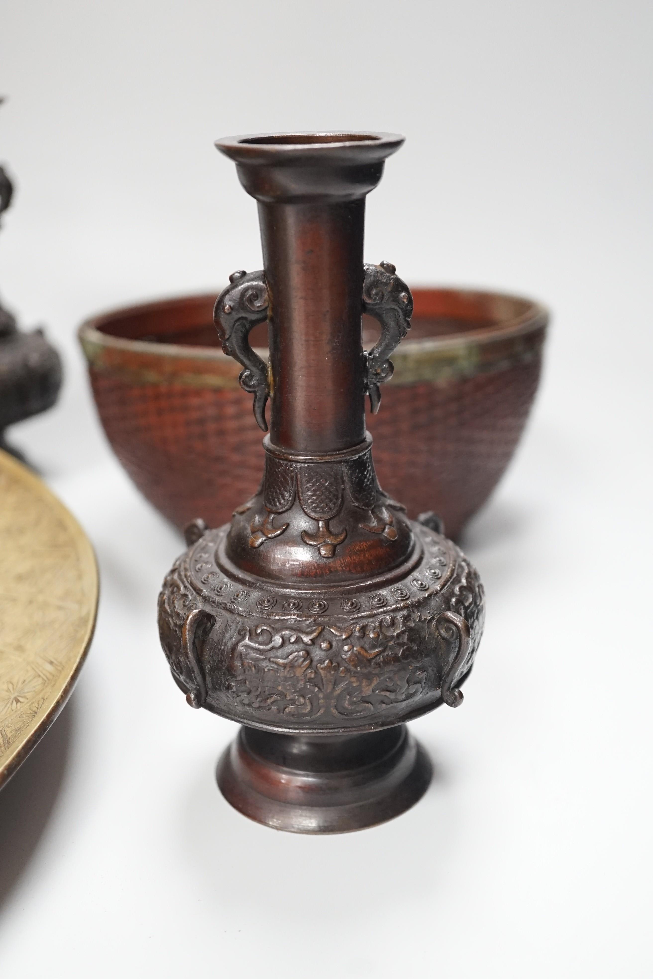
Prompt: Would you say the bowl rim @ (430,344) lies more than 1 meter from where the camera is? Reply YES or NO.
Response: NO

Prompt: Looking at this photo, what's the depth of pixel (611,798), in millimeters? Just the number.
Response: 538

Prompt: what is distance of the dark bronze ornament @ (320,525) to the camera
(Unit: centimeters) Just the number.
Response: 50.2

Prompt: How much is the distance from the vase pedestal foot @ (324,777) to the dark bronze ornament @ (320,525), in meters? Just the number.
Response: 0.085

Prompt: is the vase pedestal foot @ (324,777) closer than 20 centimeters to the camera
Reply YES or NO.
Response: NO

